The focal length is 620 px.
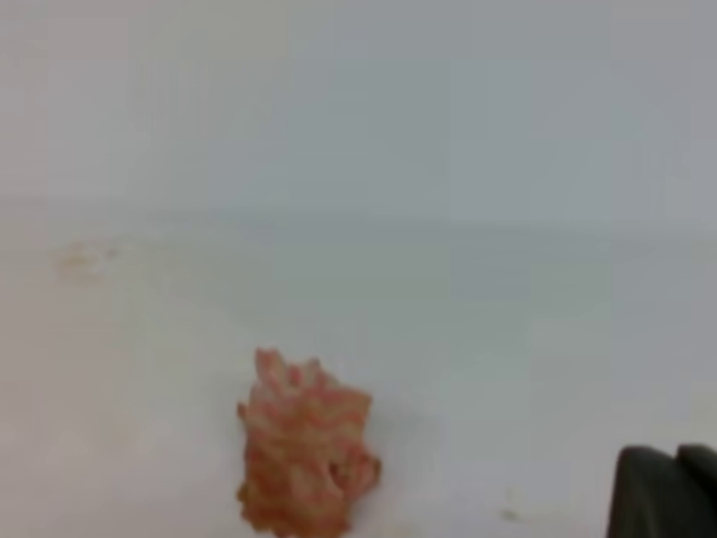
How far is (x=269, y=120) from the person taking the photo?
57.4 cm

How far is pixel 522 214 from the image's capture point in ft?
1.90

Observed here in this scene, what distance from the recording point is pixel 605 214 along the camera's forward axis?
0.57 m

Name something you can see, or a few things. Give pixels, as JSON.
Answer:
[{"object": "rag", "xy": [304, 448]}]

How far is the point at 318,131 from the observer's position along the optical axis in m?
0.57

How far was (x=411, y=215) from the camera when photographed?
590 millimetres

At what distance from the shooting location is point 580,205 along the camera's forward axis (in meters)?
0.57
